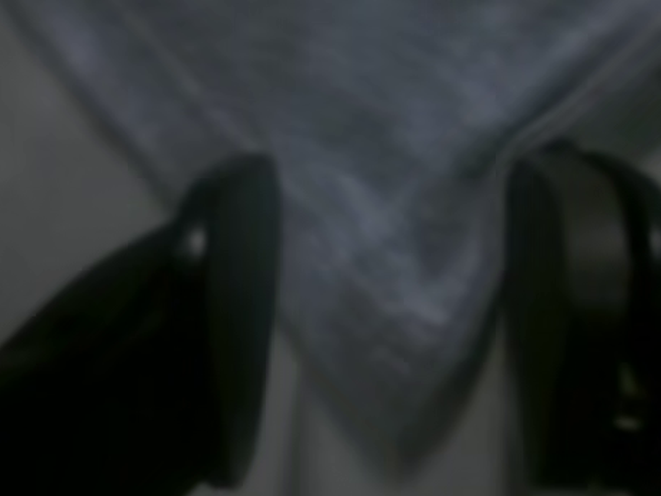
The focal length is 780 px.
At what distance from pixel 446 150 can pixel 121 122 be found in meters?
0.08

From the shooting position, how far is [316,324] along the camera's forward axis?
0.14 meters

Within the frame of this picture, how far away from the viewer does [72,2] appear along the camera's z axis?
0.16 m

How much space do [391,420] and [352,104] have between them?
0.06m

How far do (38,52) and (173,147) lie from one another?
42 millimetres

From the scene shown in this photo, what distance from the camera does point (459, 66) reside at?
0.372ft

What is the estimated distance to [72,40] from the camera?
167 millimetres

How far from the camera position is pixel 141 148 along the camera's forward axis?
162 millimetres

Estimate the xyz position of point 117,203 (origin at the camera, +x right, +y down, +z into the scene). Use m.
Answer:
(-0.044, -0.009, 0.170)

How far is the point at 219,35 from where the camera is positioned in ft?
0.47

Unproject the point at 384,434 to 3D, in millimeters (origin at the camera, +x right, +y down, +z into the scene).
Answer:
(10, 34, 141)

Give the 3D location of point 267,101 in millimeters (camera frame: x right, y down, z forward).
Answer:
(-10, -26, 139)

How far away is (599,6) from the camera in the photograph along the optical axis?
98 millimetres

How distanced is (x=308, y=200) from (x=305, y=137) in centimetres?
1.1

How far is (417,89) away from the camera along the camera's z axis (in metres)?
0.12

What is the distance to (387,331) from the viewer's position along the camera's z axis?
133 millimetres

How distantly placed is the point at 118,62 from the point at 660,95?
0.350 ft
